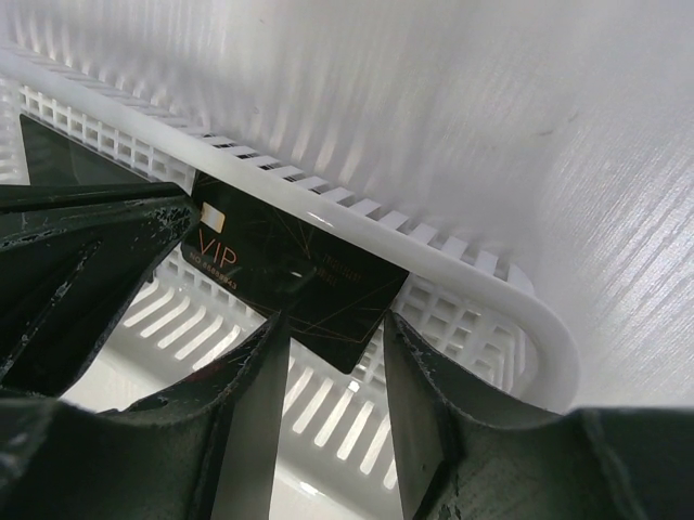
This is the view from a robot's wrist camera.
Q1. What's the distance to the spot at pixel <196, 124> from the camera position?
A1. ~0.158 m

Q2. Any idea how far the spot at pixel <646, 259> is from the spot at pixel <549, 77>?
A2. ~0.055 m

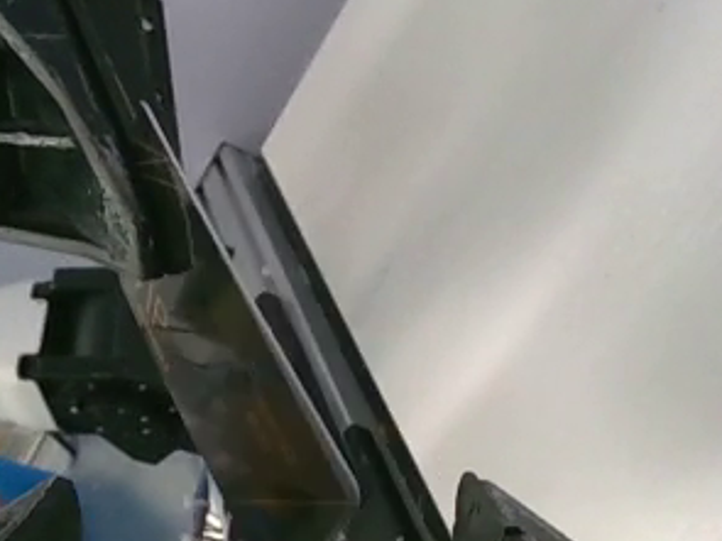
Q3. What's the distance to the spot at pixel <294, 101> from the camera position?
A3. ~0.713 m

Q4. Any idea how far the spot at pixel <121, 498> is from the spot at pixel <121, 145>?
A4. ~0.589 m

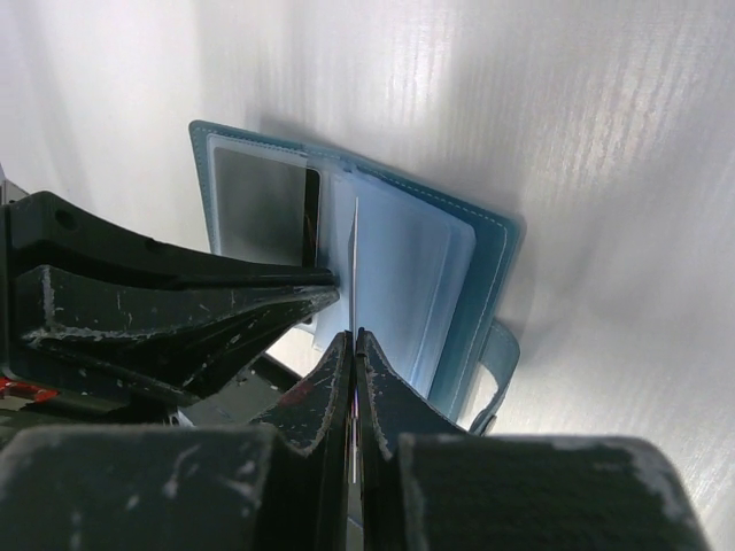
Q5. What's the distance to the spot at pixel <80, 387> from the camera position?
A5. ~0.138 m

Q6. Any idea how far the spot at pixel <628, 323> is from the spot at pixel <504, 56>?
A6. ~0.091 m

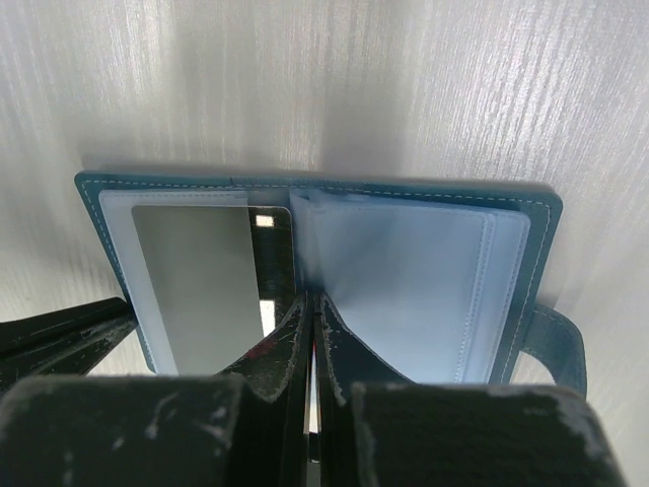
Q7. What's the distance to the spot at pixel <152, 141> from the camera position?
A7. ~0.134 m

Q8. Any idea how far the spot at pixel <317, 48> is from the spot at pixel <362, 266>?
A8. ~0.070 m

